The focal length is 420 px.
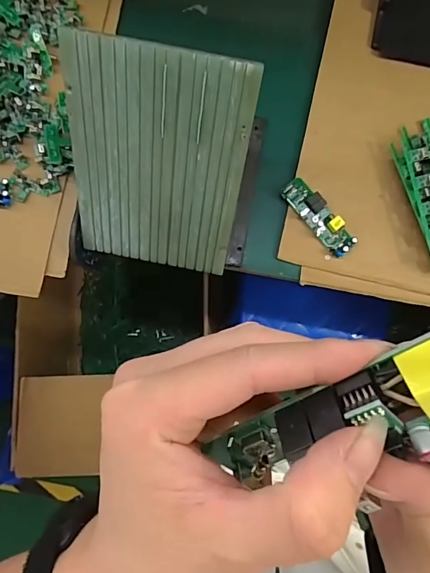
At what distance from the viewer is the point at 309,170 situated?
56.7cm

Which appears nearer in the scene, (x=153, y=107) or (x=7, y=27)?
(x=153, y=107)

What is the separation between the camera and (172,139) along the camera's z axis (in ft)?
1.367

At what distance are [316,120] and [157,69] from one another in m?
0.270

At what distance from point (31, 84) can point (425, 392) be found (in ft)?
1.995

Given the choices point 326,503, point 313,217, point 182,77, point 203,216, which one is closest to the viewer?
point 326,503

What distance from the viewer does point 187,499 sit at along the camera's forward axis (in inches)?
4.61

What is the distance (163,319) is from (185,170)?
83.2cm

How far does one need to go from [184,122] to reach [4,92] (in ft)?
0.971

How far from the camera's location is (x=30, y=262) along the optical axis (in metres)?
0.536

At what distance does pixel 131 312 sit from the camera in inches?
49.00

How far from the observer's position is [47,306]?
1013 mm

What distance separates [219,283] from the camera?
1072 millimetres

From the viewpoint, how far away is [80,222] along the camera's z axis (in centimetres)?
51.1

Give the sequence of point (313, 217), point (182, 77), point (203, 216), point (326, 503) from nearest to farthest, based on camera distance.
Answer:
point (326, 503) → point (182, 77) → point (203, 216) → point (313, 217)

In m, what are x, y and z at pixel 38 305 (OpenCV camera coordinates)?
(-0.411, 0.044, 0.972)

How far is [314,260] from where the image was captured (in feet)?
1.766

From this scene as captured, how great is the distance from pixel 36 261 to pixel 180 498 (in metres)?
0.483

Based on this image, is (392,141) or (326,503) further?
(392,141)

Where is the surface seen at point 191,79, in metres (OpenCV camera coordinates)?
(-0.021, -0.185, 0.374)

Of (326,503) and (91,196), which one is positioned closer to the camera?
(326,503)

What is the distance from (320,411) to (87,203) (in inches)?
16.73

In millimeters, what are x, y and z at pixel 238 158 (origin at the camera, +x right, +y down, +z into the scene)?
(24, -129, 421)
